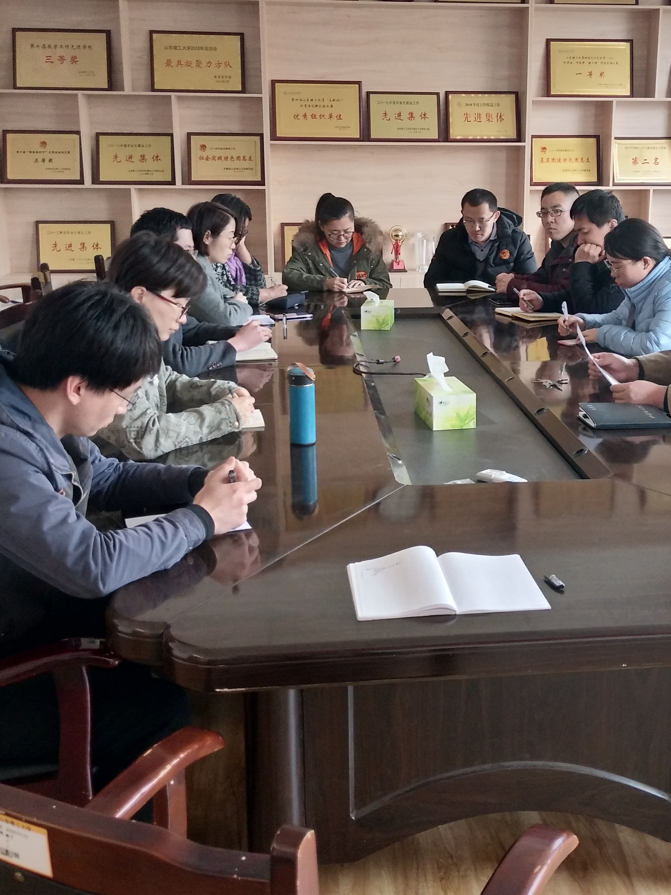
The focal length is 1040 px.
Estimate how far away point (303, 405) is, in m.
2.411
